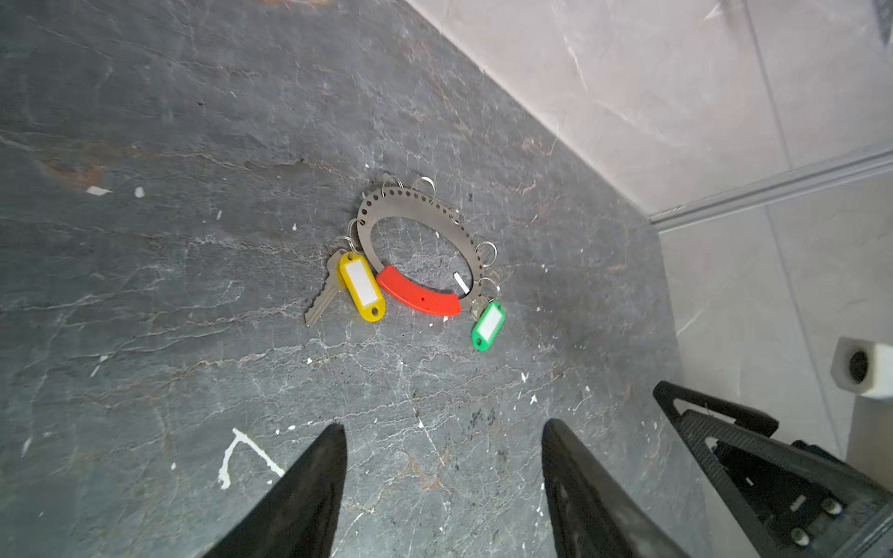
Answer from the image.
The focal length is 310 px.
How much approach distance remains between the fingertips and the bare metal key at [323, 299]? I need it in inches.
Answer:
~4.4 inches
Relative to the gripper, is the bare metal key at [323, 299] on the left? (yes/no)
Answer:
Yes
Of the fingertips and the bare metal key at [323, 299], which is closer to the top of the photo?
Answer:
The bare metal key at [323, 299]
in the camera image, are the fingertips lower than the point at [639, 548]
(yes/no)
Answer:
No
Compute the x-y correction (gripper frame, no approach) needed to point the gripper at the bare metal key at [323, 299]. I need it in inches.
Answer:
Left: 3.0 inches, then down: 0.9 inches
